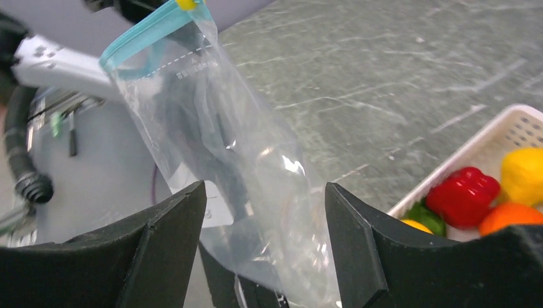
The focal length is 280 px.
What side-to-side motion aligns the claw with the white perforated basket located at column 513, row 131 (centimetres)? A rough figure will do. Probably 34 cm to the right.
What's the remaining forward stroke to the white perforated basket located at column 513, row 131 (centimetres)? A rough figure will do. 19 cm or so.
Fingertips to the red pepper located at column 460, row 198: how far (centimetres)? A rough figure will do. The red pepper located at column 460, row 198 is 31 cm away.
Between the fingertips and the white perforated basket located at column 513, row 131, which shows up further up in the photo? The white perforated basket located at column 513, row 131 is further up in the photo.
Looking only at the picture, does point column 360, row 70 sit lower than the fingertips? No.
